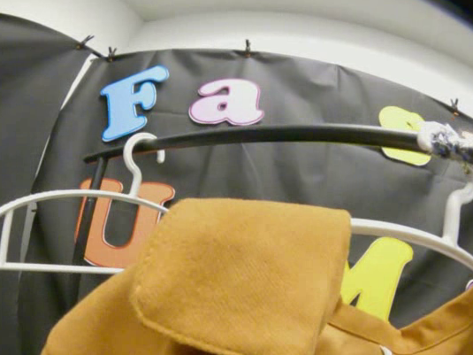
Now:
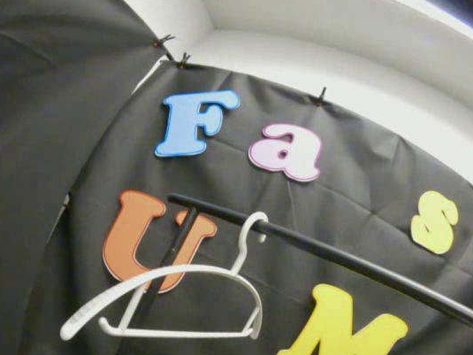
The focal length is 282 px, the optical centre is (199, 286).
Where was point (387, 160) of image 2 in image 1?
[332, 87]
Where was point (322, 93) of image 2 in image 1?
[247, 46]
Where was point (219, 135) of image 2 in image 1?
[157, 107]
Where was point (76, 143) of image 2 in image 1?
[26, 150]
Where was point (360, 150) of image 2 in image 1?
[300, 85]
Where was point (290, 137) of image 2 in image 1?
[226, 90]
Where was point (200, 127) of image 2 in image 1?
[137, 104]
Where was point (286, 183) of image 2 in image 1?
[233, 132]
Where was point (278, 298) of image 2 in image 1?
hidden
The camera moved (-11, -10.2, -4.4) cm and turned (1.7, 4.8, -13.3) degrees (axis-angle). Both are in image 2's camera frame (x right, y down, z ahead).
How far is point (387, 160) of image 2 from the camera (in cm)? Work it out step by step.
Match in image 1: (332, 87)
Lens distortion: too large to triangulate
Depth: about 68.0 cm
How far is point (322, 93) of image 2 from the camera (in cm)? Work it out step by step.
Match in image 1: (247, 46)
Lens distortion: too large to triangulate
Depth: about 71.1 cm
